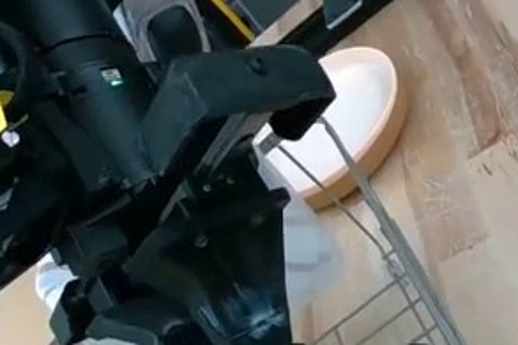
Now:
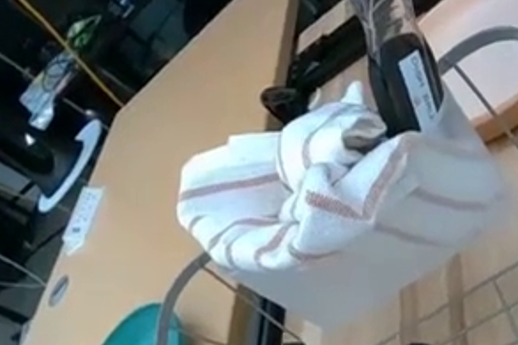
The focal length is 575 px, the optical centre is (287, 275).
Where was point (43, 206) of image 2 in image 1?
out of view
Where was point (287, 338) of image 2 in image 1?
out of view
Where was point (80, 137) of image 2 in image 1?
out of view
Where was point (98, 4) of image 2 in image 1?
out of view
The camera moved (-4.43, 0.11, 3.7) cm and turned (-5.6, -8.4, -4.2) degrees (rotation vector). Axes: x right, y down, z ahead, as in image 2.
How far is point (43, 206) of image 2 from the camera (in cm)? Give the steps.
Same point in image 1: out of view, so can't triangulate
Estimated depth: about 221.8 cm
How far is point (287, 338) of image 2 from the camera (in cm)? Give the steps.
Same point in image 1: out of view, so can't triangulate
Estimated depth: about 56.9 cm
